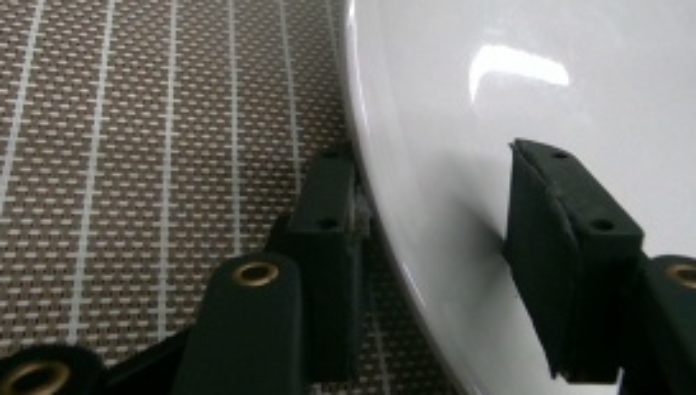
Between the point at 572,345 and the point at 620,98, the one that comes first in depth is the point at 572,345.
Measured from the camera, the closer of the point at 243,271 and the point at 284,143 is the point at 243,271.
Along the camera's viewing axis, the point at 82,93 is 4.3 inches out.
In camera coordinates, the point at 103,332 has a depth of 3.6 inches.
